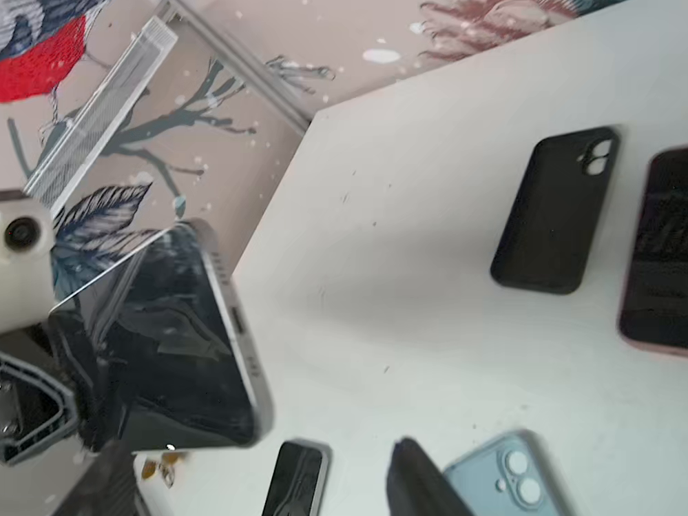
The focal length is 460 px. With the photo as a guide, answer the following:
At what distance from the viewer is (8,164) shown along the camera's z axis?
0.661 m

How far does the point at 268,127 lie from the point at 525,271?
65.8 cm

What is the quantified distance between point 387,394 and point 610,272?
21.0 cm

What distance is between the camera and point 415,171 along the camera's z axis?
2.018 ft

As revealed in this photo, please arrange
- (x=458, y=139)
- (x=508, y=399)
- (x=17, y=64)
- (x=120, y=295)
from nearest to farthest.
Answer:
1. (x=120, y=295)
2. (x=508, y=399)
3. (x=458, y=139)
4. (x=17, y=64)

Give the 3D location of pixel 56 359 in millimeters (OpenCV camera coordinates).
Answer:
(-155, 52, 234)

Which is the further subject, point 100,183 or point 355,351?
point 100,183

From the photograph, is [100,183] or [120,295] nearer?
[120,295]

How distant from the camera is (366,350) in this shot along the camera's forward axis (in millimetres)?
522

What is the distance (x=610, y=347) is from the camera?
1.210ft

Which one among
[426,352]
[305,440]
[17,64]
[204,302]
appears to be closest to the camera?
[204,302]

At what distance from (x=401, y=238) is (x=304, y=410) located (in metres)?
0.215

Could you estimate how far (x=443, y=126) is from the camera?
621mm

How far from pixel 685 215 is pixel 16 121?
84.2 centimetres

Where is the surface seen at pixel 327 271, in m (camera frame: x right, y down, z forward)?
(-0.027, 0.014, 0.643)

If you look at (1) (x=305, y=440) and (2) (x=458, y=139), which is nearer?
(1) (x=305, y=440)

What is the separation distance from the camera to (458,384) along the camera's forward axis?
0.431 m

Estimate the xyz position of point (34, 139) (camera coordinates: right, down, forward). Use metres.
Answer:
(-0.516, -0.183, 0.681)

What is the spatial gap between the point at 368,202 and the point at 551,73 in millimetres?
255

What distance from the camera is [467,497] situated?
1.255 feet

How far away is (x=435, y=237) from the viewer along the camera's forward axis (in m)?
0.534

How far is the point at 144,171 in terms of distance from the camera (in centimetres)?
79.8

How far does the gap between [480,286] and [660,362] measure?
0.144 m
